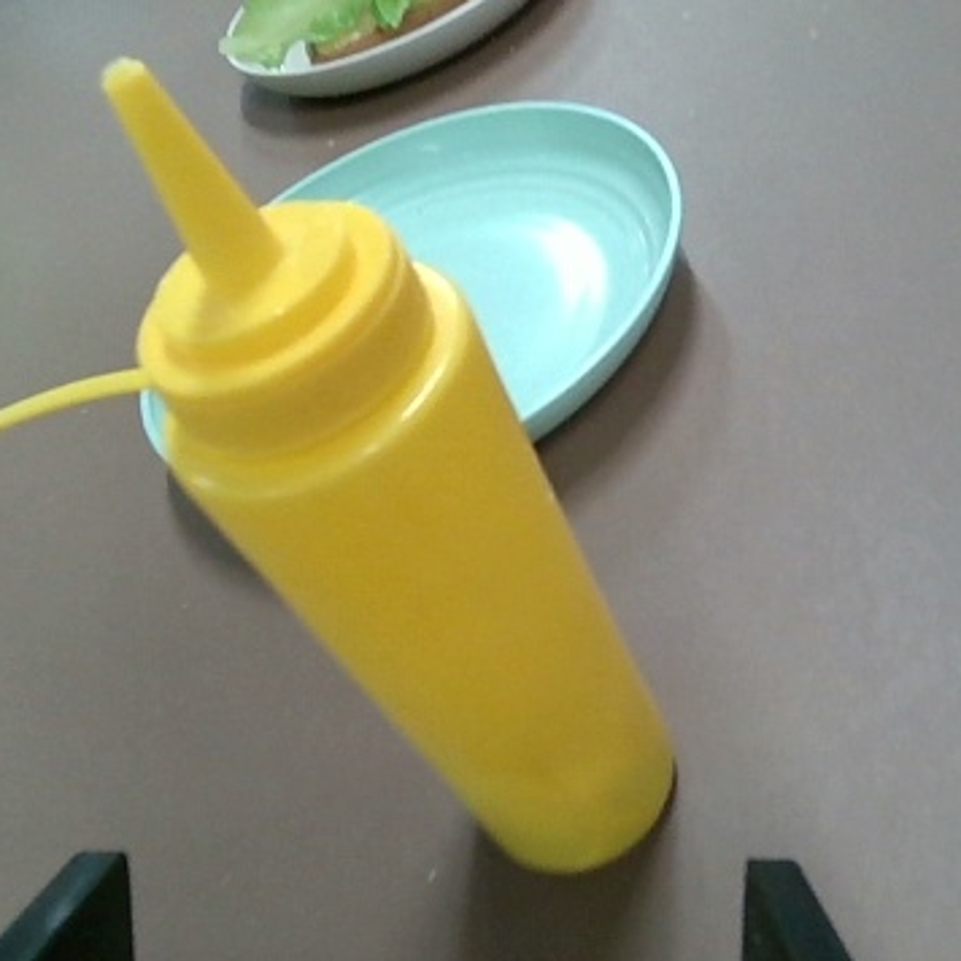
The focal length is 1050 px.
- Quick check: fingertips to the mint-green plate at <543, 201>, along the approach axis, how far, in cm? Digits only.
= 24.4
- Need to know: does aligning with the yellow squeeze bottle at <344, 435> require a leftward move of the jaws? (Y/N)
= Y
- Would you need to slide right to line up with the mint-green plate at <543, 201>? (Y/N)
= Y
